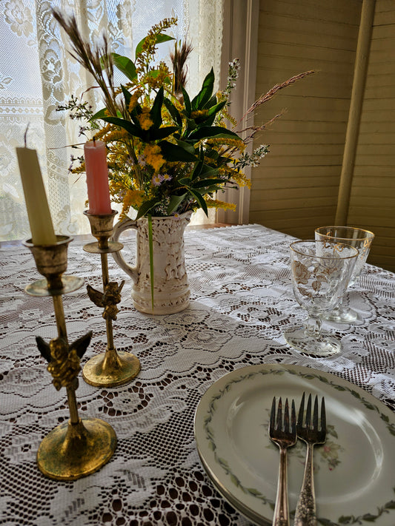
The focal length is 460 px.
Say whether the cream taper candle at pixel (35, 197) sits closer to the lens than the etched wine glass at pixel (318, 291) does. yes
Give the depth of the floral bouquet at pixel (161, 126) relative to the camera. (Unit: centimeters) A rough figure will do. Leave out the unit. 64
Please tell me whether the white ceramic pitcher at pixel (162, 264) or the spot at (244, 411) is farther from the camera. white ceramic pitcher at pixel (162, 264)
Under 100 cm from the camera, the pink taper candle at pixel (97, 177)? yes
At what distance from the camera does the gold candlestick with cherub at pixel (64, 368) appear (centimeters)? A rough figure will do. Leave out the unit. 40
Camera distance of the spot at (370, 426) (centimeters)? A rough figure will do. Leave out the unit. 46
